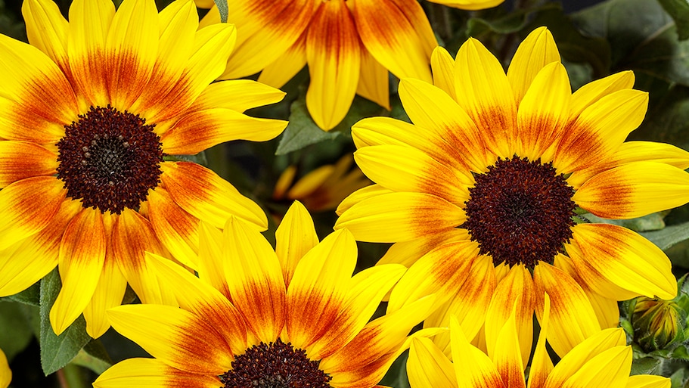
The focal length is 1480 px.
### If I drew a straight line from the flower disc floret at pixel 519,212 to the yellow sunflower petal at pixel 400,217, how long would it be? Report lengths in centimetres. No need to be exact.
approx. 5 cm

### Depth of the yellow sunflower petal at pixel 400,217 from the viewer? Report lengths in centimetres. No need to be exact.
approx. 57 cm

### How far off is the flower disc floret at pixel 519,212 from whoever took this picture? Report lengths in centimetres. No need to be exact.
approx. 59 cm

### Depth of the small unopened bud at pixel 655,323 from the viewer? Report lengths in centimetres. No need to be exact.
approx. 57 cm

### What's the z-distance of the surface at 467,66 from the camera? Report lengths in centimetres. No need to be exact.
approx. 57 cm

